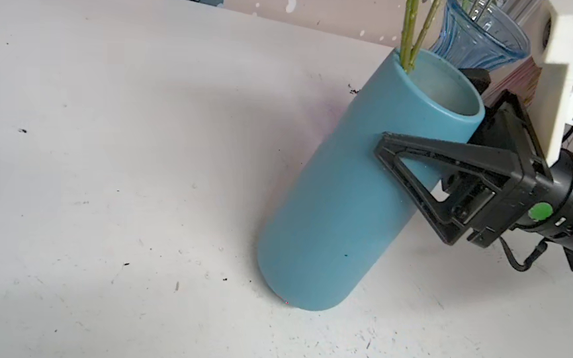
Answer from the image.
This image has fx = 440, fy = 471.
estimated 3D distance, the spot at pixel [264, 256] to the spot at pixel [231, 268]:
3.4 cm
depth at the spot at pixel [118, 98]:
47.8 cm
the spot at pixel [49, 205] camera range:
37.3 cm
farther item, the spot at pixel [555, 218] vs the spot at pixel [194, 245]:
The spot at pixel [194, 245]
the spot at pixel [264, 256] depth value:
40.2 cm
